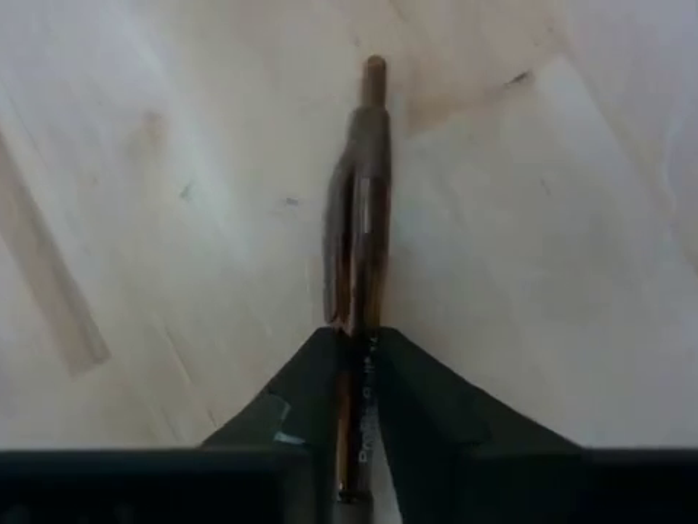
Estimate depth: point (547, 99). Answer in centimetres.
Close to 10.7 centimetres.
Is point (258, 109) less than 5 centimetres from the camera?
no
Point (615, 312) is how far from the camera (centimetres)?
Roughly 10.5 centimetres.
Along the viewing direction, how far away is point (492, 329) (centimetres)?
Depth: 10.4 centimetres.
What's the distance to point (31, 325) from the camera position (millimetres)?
Point (31, 325) sits about 100 millimetres away.
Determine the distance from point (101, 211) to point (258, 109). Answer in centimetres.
That's roughly 4.2 centimetres.
